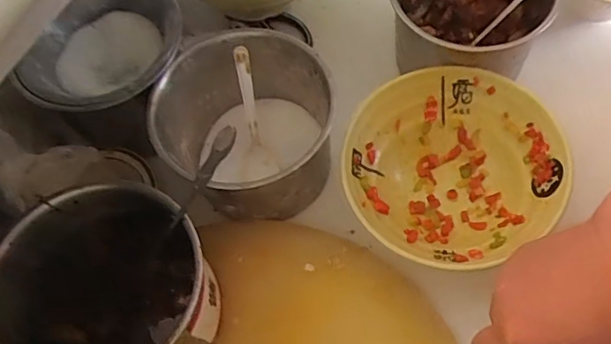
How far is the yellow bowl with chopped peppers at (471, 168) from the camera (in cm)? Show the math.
Edge pixels: (340, 168), (573, 168)
Actual size ≈ 21.2 cm
Size in the image = 573 − 340 = 233 px
Focal length ≈ 530 px
Distance from the camera = focal length × actual size ÷ size in the image = 530 × 21.2 ÷ 233 = 48.2 cm
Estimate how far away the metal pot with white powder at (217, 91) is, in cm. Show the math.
Edge pixels: (239, 28), (239, 219)
Actual size ≈ 17.5 cm
Size in the image = 219 − 28 = 191 px
Distance from the camera = focal length × actual size ÷ size in the image = 530 × 17.5 ÷ 191 = 48.6 cm
